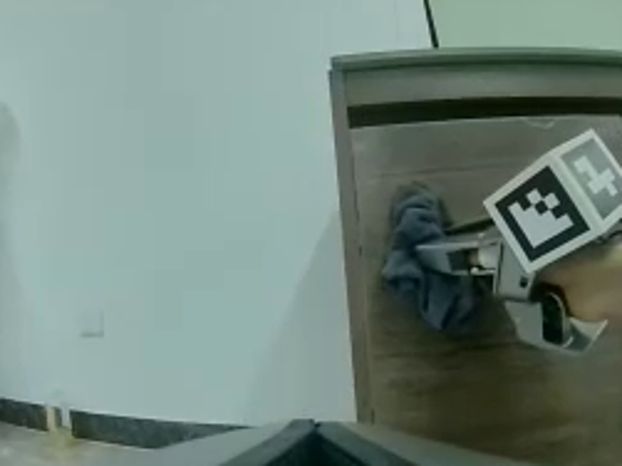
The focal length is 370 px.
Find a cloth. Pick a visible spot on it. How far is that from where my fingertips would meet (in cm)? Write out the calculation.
Where the fingertips would meet: pixel (332, 414), depth ≈ 11.0 cm
Cloth: pixel (447, 301), depth ≈ 34.8 cm
Forward = object depth − fingertip depth = 34.8 − 11.0 = 23.8 cm
Right of the fingertips ≈ 12.8 cm
Down from the fingertips ≈ 0.3 cm
Straight-line distance = √(forward² + right² + down²) = √(23.8² + 12.8² + 0.3²) = 27.0 cm
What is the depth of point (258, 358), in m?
0.93
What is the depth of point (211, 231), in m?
0.98
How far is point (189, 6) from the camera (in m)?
1.07
